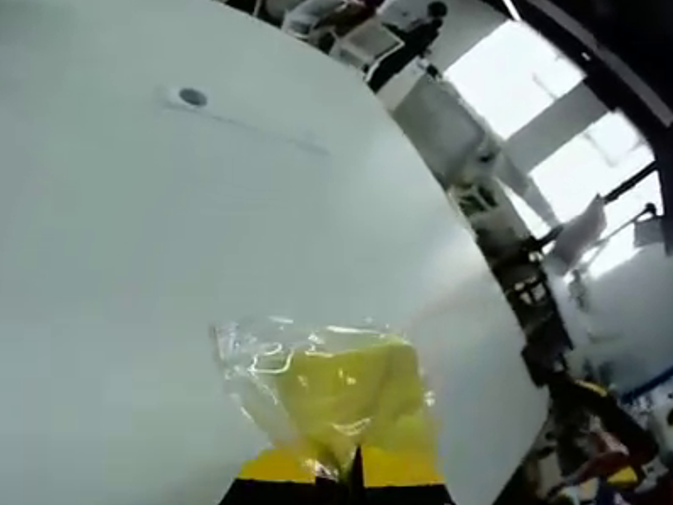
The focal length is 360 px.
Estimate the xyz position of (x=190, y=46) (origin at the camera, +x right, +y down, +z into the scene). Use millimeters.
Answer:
(-231, -332, 469)

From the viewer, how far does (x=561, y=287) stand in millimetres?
862

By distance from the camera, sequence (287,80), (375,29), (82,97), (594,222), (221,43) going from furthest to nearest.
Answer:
(375,29), (594,222), (287,80), (221,43), (82,97)

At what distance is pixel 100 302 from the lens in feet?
0.660

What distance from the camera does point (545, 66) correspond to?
3.750 m

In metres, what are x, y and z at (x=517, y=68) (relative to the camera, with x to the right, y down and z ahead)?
(2.457, -2.570, 3.995)

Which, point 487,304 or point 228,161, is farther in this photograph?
point 487,304

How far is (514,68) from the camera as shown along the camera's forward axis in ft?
13.220

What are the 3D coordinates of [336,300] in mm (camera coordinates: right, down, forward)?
(0, 50, 366)

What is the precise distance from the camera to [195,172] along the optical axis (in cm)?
33.4

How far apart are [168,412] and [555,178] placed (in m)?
4.645

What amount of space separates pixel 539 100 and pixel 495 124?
0.722 metres

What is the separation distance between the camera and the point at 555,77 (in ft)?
12.061

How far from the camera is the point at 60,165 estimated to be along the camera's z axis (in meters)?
0.225

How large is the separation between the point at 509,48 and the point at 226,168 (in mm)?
5286

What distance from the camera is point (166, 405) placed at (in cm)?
19.5

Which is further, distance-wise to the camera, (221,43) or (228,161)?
(221,43)

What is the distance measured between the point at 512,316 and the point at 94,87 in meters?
0.872

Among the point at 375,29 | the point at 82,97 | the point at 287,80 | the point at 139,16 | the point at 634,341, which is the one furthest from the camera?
the point at 634,341

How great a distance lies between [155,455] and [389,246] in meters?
0.411

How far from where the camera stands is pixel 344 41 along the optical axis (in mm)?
2509

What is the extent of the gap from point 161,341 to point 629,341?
4.451m

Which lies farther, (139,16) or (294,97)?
(294,97)
